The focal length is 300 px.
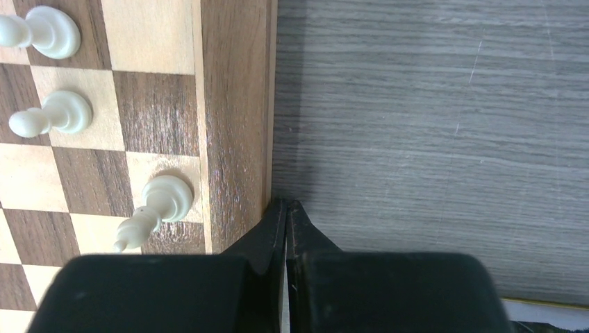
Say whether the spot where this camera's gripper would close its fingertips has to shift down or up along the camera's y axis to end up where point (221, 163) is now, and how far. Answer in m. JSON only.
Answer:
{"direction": "up", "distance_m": 0.021}

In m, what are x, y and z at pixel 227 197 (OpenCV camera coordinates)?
(-0.026, 0.011, 0.123)

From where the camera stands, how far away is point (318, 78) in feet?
0.41

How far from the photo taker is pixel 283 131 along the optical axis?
136 millimetres

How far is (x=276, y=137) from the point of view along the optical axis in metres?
0.14

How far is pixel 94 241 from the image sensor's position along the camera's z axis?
0.441ft

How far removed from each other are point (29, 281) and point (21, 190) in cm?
5.2

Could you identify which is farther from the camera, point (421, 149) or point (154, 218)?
point (421, 149)

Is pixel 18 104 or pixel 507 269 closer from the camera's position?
pixel 18 104

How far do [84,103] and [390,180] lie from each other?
13.0 centimetres

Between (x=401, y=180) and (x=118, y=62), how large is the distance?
0.414 feet

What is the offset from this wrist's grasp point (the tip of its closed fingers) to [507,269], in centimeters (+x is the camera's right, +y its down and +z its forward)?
(11.8, 3.5, 0.9)

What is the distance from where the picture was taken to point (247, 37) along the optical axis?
0.325 feet

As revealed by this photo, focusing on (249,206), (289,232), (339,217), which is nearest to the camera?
(289,232)

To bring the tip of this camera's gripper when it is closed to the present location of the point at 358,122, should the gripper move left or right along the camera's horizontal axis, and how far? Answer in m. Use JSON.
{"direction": "right", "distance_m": 0.033}

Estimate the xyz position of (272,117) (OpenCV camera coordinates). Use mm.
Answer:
(-8, -23, 132)

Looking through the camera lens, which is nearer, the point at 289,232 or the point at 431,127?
the point at 289,232

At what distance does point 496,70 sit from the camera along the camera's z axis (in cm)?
12.1

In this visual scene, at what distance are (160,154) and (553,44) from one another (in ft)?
0.52

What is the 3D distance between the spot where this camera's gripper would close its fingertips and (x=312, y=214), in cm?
1.5

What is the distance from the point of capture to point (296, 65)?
0.12 meters

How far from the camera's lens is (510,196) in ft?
0.47

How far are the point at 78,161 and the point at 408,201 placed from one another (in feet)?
0.48

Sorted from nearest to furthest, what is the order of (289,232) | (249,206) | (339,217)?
1. (289,232)
2. (249,206)
3. (339,217)

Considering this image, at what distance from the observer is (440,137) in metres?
0.13

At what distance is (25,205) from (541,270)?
9.93 inches

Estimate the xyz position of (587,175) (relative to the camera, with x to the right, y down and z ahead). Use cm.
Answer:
(13.5, 0.2, 13.6)
